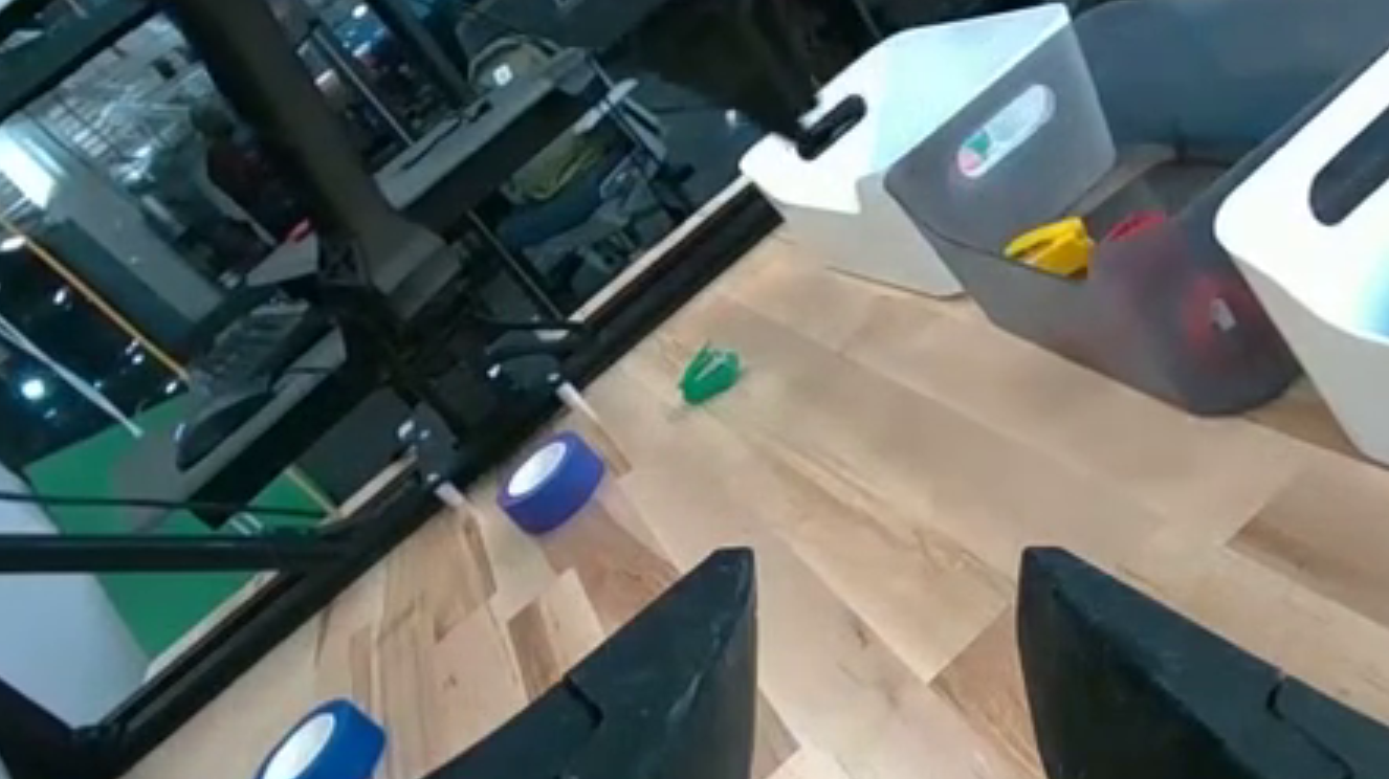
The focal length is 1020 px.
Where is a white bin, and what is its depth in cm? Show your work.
Pixel: (928, 67)
Endpoints: (827, 263), (977, 19)
Size in the image = sqrt((977 - 827)^2 + (263 - 19)^2) = 286 px
Physical size: about 15.9 cm
Distance from the camera = focal length * physical size / size in the image = 1020 * 15.9 / 286 = 56.7 cm
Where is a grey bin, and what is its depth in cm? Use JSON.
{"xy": [1180, 80], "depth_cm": 44.7}
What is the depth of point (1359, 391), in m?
0.26
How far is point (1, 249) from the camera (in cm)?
318.2
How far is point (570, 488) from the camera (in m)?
0.58
